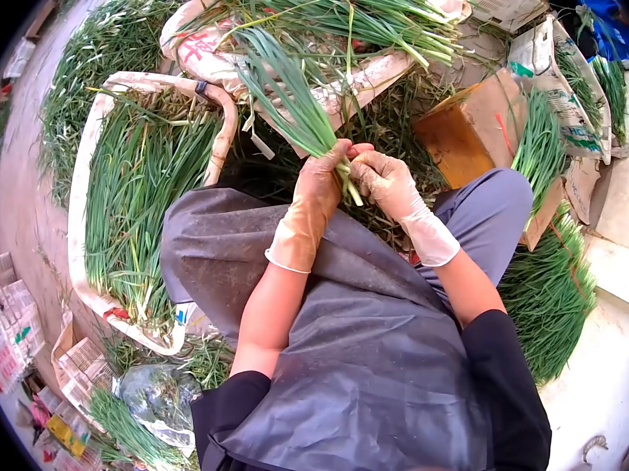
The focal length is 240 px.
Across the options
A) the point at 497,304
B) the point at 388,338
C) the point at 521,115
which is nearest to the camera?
the point at 388,338

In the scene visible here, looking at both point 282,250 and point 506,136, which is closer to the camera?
point 282,250

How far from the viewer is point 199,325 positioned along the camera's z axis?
2.956 feet

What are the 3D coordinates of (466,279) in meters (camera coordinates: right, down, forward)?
(0.219, 0.063, 0.295)

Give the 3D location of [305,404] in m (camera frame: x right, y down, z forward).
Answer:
(-0.011, 0.150, 0.177)

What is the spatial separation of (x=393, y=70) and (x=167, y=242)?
49.6 centimetres

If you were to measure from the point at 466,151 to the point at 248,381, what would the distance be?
743 millimetres

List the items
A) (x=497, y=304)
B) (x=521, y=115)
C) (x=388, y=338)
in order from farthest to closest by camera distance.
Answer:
(x=521, y=115) > (x=497, y=304) > (x=388, y=338)

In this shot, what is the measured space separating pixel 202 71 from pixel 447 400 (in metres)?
0.631

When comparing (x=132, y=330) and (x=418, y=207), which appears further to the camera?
(x=132, y=330)

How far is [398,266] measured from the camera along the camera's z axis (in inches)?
16.94

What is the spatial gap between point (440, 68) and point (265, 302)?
1.008 meters

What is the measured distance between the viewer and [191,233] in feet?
1.014

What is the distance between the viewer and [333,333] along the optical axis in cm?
29.5

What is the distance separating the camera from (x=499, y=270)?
0.362 metres

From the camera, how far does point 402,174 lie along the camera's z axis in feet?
0.962

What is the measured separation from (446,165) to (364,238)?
0.486 meters

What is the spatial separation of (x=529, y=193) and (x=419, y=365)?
1.279 feet

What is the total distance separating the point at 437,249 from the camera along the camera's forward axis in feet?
0.993

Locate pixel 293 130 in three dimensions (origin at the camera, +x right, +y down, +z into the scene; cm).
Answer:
(-3.5, -16.5, 35.3)

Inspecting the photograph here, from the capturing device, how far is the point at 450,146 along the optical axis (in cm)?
62.3

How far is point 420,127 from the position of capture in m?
0.679

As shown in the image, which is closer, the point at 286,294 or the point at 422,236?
the point at 422,236
